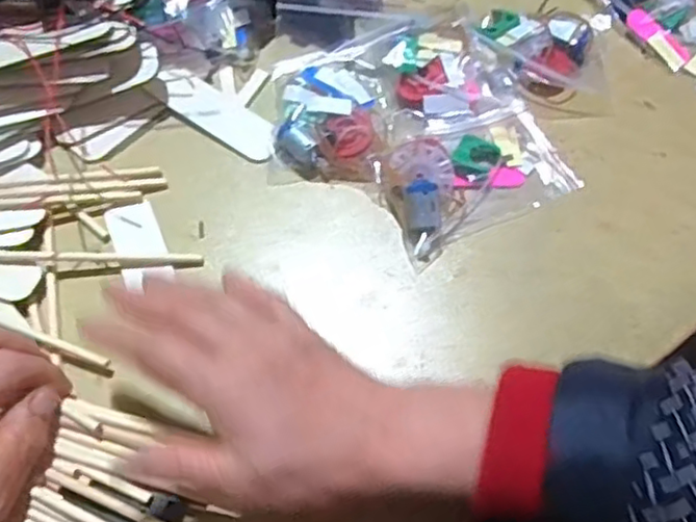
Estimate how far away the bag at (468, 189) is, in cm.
40.5
